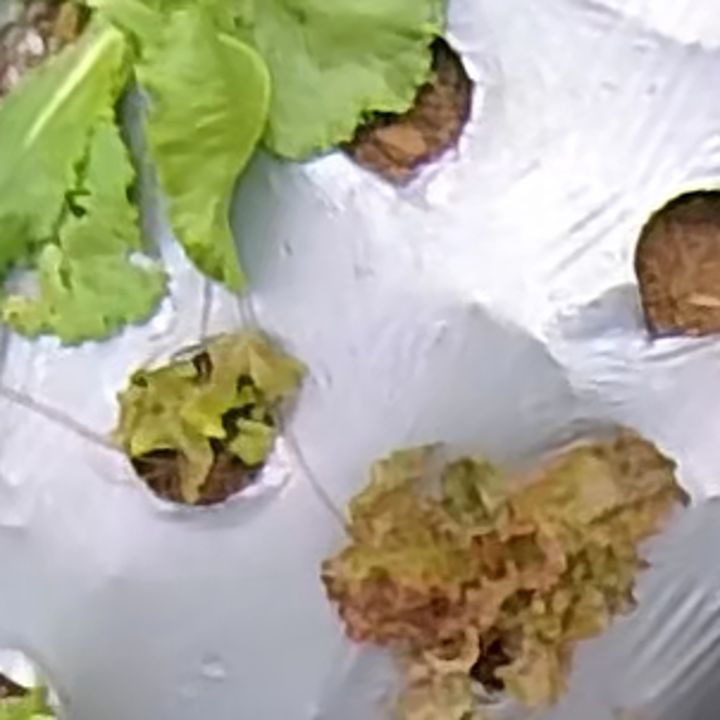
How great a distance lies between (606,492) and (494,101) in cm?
19.9

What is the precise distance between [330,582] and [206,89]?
24.4cm

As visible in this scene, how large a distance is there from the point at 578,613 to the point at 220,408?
0.200 meters

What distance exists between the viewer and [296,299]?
0.780 m

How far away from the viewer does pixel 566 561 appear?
725 millimetres

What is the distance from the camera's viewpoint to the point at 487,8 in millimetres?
769

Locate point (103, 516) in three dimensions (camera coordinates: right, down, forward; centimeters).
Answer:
(-13.0, 7.9, 78.3)

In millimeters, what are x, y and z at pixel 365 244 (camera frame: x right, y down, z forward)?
(3, -57, 769)

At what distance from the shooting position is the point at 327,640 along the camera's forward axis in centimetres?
78.1

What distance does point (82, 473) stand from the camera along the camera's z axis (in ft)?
2.578

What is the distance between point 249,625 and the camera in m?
0.783

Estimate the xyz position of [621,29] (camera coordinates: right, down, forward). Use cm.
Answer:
(12.6, -15.9, 75.9)

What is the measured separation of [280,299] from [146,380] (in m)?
0.078

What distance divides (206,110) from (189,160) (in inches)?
0.93

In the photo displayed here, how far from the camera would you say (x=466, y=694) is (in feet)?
2.483

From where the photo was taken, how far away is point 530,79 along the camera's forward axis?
76.3cm

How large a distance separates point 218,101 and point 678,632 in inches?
13.76

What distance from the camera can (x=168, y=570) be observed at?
78.2 cm
